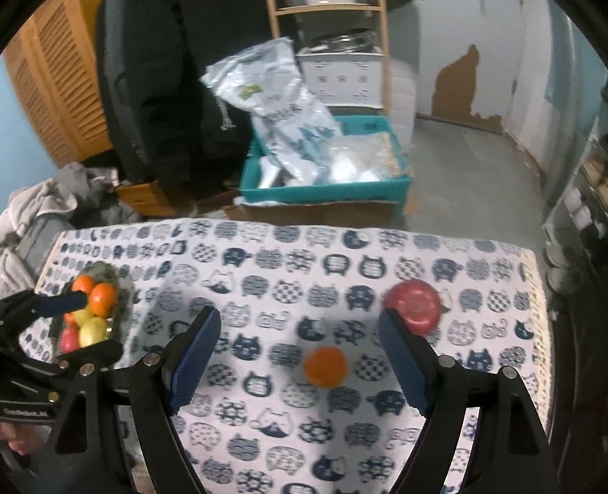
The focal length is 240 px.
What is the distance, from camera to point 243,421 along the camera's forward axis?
0.763 ft

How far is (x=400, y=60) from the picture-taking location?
683 millimetres

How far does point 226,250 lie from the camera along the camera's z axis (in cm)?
36.8

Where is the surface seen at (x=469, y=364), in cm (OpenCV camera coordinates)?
(21.1, 14.8, 23.1)

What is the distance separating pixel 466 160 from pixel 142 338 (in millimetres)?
1404

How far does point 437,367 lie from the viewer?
69 mm

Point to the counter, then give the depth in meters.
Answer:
(269,447), 0.209 meters

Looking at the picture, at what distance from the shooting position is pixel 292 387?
10.19 inches

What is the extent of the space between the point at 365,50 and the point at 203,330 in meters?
0.789

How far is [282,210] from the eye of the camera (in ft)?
1.676

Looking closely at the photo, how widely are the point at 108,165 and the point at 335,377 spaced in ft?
4.067

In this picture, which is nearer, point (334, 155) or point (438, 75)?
point (334, 155)

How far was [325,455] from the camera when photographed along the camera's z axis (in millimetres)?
198

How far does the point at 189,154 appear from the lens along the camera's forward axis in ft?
1.901

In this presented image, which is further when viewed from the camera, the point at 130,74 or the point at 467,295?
the point at 130,74

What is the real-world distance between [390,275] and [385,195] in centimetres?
21.4

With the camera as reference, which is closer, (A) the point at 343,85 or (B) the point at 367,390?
(B) the point at 367,390

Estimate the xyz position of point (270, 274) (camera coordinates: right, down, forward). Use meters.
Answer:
(-0.048, 0.039, 0.344)

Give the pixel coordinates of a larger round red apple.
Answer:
[414, 307]
